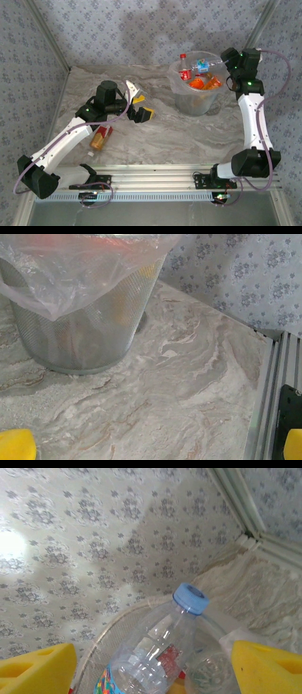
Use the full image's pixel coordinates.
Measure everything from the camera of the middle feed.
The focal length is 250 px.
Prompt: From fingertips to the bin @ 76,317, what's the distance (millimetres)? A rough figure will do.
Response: 276 mm

